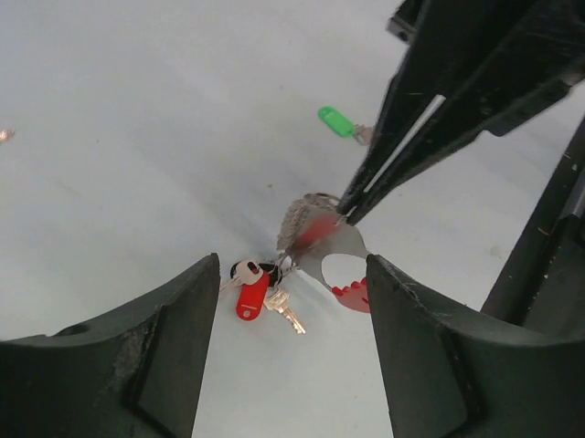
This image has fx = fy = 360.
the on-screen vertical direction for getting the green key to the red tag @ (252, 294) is down
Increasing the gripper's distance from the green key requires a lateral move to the left.
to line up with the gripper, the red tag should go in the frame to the right.
